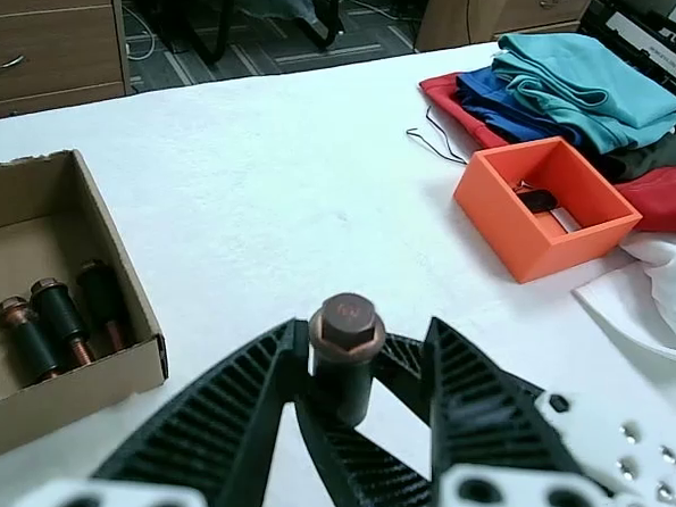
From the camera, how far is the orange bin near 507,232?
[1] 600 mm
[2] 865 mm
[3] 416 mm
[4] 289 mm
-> 3
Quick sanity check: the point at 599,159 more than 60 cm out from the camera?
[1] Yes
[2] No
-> 2
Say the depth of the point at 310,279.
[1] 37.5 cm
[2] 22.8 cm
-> 1
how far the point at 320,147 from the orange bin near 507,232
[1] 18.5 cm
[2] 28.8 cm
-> 1
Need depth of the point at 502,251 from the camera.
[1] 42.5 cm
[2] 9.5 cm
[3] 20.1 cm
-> 1
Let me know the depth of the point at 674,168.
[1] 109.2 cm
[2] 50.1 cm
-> 2
